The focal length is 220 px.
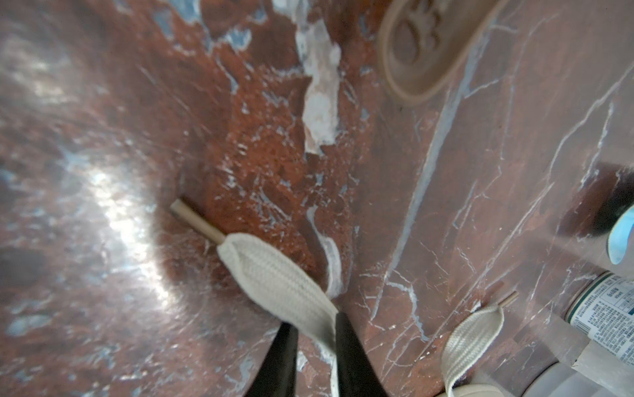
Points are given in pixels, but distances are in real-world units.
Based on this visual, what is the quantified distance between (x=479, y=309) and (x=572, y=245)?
0.103m

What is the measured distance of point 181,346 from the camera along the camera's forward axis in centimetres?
8.2

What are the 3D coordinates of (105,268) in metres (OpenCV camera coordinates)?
(-0.059, 0.019, 0.063)

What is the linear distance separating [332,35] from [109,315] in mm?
101

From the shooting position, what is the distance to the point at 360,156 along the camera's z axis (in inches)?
3.10

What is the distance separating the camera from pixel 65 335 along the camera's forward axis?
2.58 inches

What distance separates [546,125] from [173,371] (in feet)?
0.643

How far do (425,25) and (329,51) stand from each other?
0.024 meters

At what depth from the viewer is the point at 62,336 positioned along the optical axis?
0.215 feet

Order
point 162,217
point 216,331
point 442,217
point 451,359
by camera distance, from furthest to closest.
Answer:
point 451,359
point 442,217
point 216,331
point 162,217

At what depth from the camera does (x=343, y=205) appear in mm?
84

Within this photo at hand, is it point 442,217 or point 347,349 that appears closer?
point 347,349

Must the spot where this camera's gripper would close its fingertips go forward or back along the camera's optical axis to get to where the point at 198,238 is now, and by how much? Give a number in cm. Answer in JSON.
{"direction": "back", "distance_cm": 2.5}

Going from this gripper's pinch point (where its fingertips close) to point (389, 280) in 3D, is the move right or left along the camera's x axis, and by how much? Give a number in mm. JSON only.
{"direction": "right", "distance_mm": 38}

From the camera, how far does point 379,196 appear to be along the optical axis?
0.292 feet

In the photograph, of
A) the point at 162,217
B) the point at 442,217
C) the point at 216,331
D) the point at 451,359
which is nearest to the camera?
the point at 162,217

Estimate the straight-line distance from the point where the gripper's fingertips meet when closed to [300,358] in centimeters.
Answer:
3.0

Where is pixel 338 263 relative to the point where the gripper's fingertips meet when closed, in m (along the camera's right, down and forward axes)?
(0.010, -0.025, 0.001)

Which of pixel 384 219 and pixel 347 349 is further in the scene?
pixel 384 219

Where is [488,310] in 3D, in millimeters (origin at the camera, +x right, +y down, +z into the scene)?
(128, 78, 165)

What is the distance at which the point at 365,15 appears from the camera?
0.062m

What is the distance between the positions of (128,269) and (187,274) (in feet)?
0.050

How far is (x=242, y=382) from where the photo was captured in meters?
0.102

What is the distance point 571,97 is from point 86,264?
204 mm

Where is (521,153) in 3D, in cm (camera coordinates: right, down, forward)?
(10.4, -2.1, 11.2)

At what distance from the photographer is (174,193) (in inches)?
2.43

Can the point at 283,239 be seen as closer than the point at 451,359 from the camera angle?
Yes
